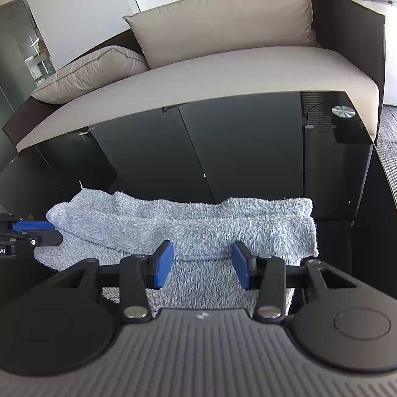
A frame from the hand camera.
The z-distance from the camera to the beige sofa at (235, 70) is 616 mm.
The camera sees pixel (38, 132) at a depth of 1027 mm.
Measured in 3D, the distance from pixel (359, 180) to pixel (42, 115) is 1913 mm.
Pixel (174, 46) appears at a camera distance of 946 mm.
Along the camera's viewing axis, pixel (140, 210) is 231 mm out.
